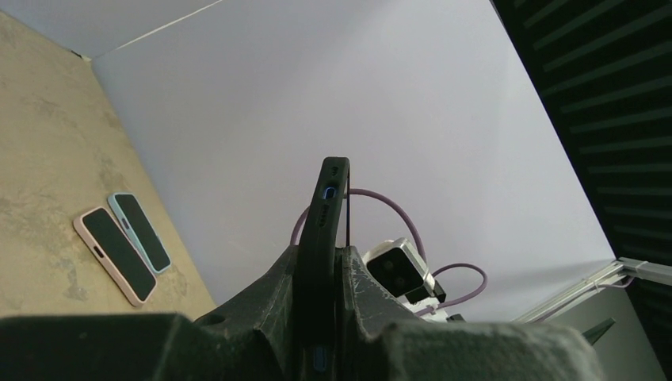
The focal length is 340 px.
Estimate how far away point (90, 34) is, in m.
0.692
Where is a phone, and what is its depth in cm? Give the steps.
Location: (99, 230)
Endpoints: (86, 213), (148, 297)
Size in pixels = √((148 − 86)² + (297 − 213)²) = 104 px
True size ≈ 14.8 cm
Depth = focal length × true size ÷ size in pixels = 340 × 14.8 ÷ 104 = 48.4 cm
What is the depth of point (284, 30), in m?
0.805
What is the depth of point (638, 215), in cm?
240.4
